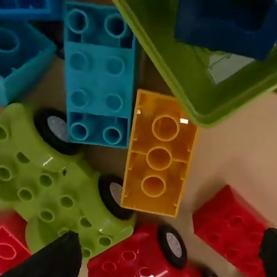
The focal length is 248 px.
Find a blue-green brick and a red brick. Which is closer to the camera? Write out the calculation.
Blue-green brick: at (99, 76), depth: about 11.5 cm
Red brick: at (231, 233), depth: about 15.0 cm
Comparison: 11.5 < 15.0
Closer: blue-green brick
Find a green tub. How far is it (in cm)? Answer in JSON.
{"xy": [208, 107], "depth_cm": 10.0}
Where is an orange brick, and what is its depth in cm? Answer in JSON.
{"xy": [159, 154], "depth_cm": 13.3}
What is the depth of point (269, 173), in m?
0.156
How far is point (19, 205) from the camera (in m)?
0.143
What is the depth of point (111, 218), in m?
0.136
